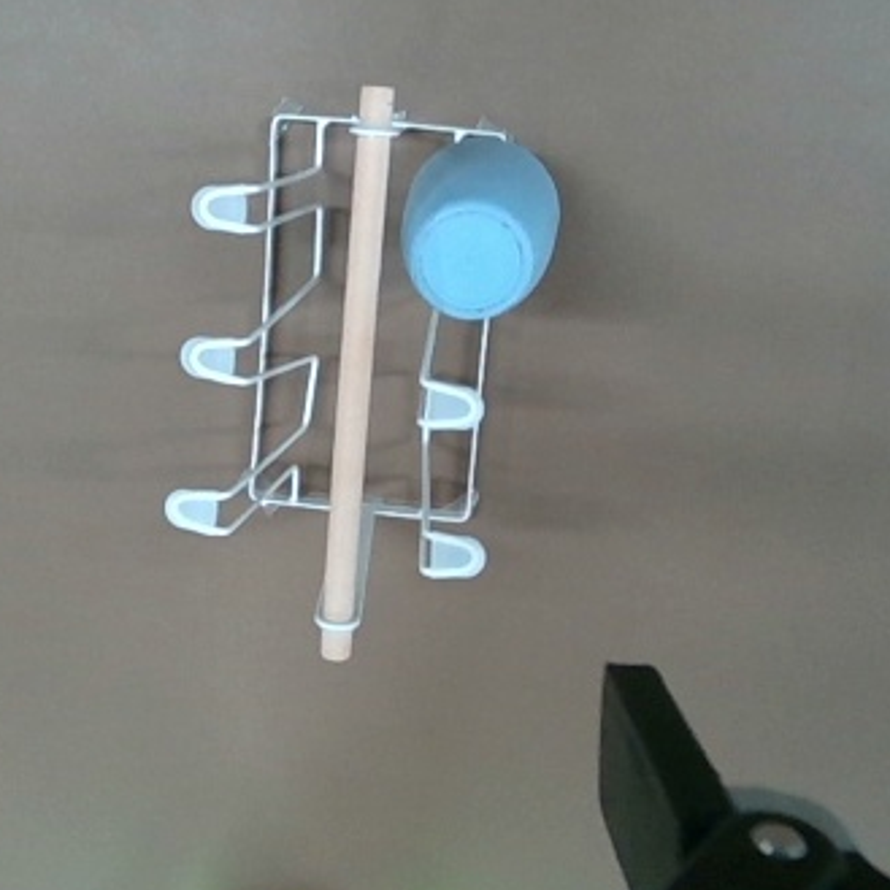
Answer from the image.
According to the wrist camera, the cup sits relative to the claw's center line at 8.2 cm up.
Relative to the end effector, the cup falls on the right.
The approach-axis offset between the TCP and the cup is 28.4 cm.
